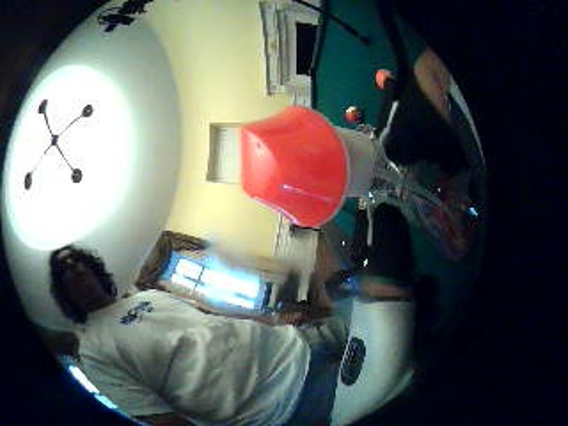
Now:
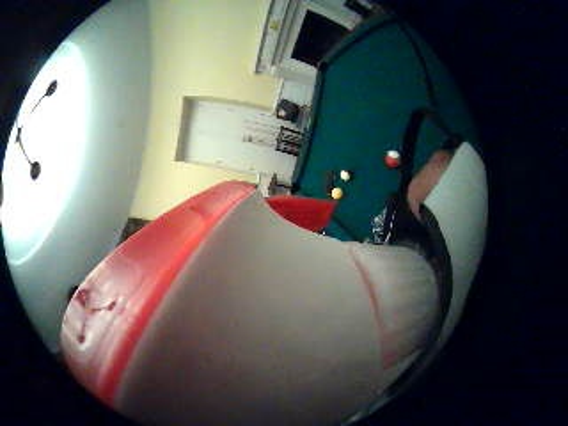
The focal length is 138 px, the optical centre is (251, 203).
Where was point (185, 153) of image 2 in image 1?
[215, 175]
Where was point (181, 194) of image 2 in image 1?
[213, 211]
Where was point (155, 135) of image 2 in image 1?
[188, 160]
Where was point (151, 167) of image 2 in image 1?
[186, 188]
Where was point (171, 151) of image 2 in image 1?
[202, 173]
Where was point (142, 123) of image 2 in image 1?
[176, 149]
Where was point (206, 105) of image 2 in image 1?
[230, 131]
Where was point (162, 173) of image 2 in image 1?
[195, 192]
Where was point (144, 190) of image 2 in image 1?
[179, 208]
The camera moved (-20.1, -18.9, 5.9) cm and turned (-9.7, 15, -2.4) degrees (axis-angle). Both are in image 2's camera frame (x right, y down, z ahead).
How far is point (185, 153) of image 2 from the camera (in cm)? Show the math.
Same point in image 1: (215, 175)
Lens distortion: too large to triangulate
Estimated depth ≈ 295.5 cm
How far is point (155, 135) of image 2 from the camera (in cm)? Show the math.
Same point in image 1: (188, 160)
Lens distortion: too large to triangulate
Estimated depth ≈ 248.6 cm
